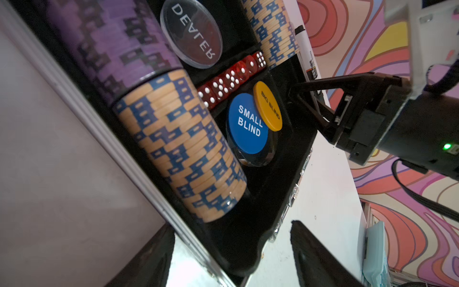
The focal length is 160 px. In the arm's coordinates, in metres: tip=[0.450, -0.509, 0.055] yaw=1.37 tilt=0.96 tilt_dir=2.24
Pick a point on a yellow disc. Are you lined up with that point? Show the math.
Yellow disc: pixel (268, 106)
Spot straight below the gripper: (201, 221)
Error right in the picture ≈ 0.055 m
Error up in the picture ≈ 0.092 m
Picture right, in the arm's axes = (cos(yaw), sin(yaw)) = (cos(1.37), sin(1.37)) = (0.199, 0.980)
Picture up, in the arm's axes = (-sin(yaw), cos(yaw)) = (-0.980, 0.199)
Move = error right · picture right + error up · picture up = 0.055 · (0.199, 0.980) + 0.092 · (-0.980, 0.199) = (-0.079, 0.072) m
Target = tip + move = (0.450, -0.509) + (-0.079, 0.072) = (0.371, -0.437) m
Distance to move = √((-0.079)² + 0.072²) = 0.107 m
Lined up (within 0.02 m)? 0.107 ≥ 0.02, so no
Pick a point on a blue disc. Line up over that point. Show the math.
Blue disc: pixel (248, 124)
Spot straight below the gripper: (201, 221)
Error right in the picture ≈ 0.028 m
Error up in the picture ≈ 0.070 m
Picture right, in the arm's axes = (cos(yaw), sin(yaw)) = (cos(1.37), sin(1.37)) = (0.199, 0.980)
Picture up, in the arm's axes = (-sin(yaw), cos(yaw)) = (-0.980, 0.199)
Move = error right · picture right + error up · picture up = 0.028 · (0.199, 0.980) + 0.070 · (-0.980, 0.199) = (-0.063, 0.041) m
Target = tip + move = (0.450, -0.509) + (-0.063, 0.041) = (0.387, -0.468) m
Distance to move = √((-0.063)² + 0.041²) = 0.075 m
Lined up to begin with (within 0.02 m)? 0.075 ≥ 0.02, so no
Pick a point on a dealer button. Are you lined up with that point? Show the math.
Dealer button: pixel (191, 35)
Spot straight below the gripper: (201, 221)
Error right in the picture ≈ -0.023 m
Error up in the picture ≈ 0.125 m
Picture right, in the arm's axes = (cos(yaw), sin(yaw)) = (cos(1.37), sin(1.37)) = (0.199, 0.980)
Picture up, in the arm's axes = (-sin(yaw), cos(yaw)) = (-0.980, 0.199)
Move = error right · picture right + error up · picture up = -0.023 · (0.199, 0.980) + 0.125 · (-0.980, 0.199) = (-0.127, 0.002) m
Target = tip + move = (0.450, -0.509) + (-0.127, 0.002) = (0.323, -0.507) m
Distance to move = √((-0.127)² + 0.002²) = 0.127 m
Lined up (within 0.02 m)? 0.127 ≥ 0.02, so no
